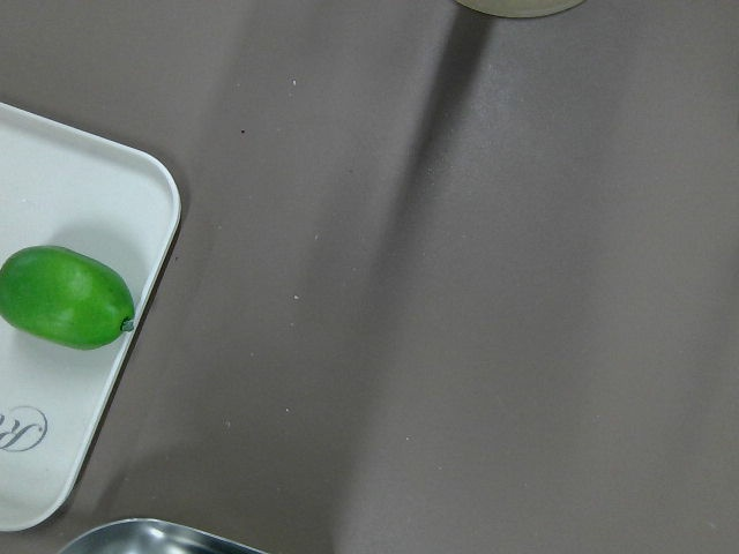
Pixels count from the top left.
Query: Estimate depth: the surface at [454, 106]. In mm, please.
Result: Close to 324 mm.
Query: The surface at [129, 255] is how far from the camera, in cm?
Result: Close to 31.1 cm.
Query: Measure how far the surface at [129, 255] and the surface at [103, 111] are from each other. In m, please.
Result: It comes to 0.092 m.
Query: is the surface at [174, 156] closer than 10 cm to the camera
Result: No.
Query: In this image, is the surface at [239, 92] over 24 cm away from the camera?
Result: Yes.
